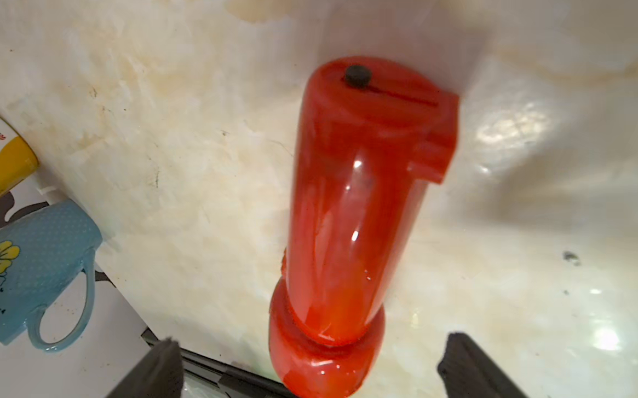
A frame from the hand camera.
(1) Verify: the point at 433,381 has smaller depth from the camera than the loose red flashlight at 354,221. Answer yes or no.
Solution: No
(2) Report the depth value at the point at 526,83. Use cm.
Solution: 8.5cm
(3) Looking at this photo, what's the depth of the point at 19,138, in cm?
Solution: 33.6cm
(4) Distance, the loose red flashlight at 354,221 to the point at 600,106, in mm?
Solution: 59mm
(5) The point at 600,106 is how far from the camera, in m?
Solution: 0.079m
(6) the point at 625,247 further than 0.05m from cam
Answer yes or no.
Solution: Yes
